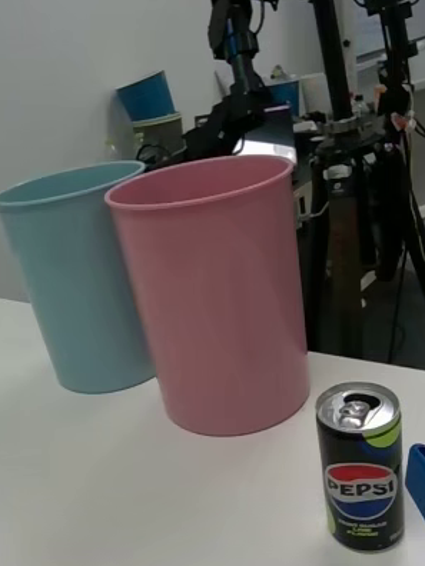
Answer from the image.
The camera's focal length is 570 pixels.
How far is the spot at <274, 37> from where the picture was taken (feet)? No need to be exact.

About 10 ft

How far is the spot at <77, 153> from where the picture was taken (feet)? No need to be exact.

About 7 ft

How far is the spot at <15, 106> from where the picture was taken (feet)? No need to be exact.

About 6 ft

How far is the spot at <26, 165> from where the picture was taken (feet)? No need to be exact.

About 6 ft

